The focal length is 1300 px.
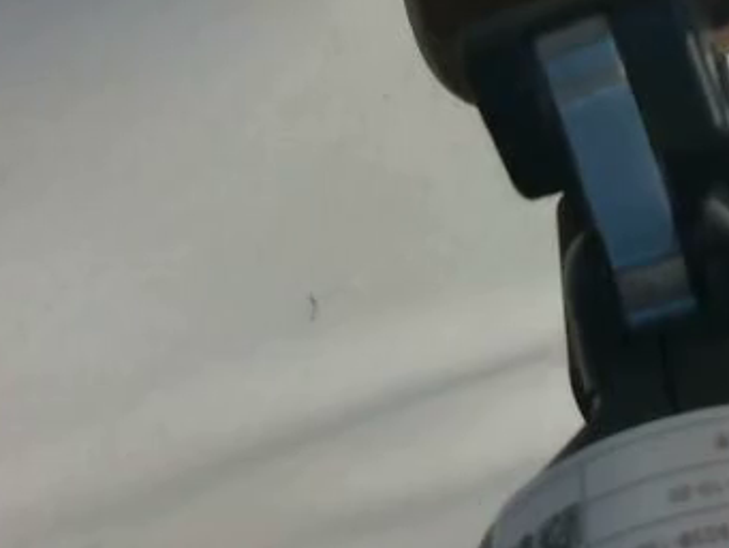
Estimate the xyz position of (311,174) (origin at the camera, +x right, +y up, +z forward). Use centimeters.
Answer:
(-1.5, 2.9, 37.7)

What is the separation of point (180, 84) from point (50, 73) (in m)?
0.033

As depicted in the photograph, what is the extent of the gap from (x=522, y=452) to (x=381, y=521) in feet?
0.235

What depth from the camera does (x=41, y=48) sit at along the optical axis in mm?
302

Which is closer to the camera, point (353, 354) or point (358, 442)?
point (353, 354)

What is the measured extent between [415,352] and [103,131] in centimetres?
18.6

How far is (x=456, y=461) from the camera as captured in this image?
22.57 inches

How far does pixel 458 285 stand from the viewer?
1.505 feet

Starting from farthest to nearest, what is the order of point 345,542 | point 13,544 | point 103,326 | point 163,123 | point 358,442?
1. point 345,542
2. point 358,442
3. point 13,544
4. point 103,326
5. point 163,123

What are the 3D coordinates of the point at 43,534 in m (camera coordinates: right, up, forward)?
(-0.111, -0.091, 0.466)

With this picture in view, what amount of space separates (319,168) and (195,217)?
38 millimetres

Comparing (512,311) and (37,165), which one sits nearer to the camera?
(37,165)

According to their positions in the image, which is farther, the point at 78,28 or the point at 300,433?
the point at 300,433

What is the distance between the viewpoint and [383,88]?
14.22 inches

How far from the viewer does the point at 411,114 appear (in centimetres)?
37.5

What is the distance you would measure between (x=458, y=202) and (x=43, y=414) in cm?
14.5

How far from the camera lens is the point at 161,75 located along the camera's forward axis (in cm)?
32.4

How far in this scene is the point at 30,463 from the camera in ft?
1.410

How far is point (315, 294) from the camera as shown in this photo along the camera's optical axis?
42.5 cm

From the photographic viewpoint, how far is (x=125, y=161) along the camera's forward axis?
1.120 feet

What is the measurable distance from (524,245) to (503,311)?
39mm

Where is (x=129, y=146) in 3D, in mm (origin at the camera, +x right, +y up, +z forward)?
(-60, 33, 338)

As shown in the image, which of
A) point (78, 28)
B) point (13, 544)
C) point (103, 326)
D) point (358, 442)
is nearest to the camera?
point (78, 28)
